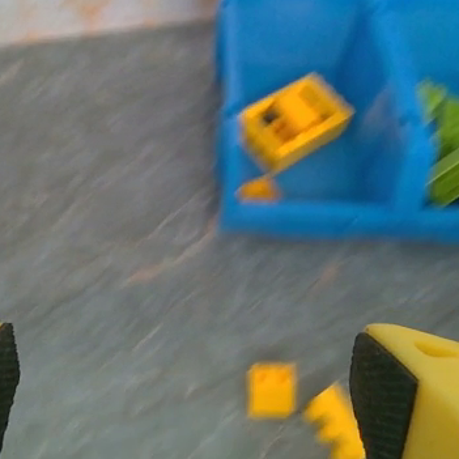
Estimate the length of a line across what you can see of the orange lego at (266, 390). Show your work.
True size ≈ 3.5 cm
Endpoints: (249, 390), (296, 390)
Size in the image = 296 - 249 = 47 px
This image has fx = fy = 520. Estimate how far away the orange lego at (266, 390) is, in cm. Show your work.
Depth = focal length * true size / size in the image = 520 * 3.5 / 47 = 38.7 cm
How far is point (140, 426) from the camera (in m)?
0.39
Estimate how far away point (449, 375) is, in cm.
6.9
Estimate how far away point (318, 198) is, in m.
0.50
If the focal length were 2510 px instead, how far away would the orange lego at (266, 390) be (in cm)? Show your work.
Depth = focal length * true size / size in the image = 2510 * 3.5 / 47 = 186.9 cm
